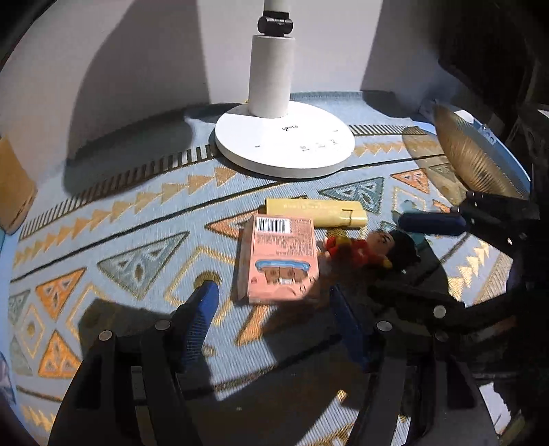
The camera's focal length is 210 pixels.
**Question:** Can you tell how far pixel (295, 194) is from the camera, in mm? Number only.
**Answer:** 177

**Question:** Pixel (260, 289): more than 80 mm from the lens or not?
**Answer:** Yes

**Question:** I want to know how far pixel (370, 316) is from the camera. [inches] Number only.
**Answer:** 3.1

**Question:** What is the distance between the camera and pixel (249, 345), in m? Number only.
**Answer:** 0.108

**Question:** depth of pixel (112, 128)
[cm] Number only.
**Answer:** 20.5

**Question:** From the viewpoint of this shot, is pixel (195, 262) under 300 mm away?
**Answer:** Yes

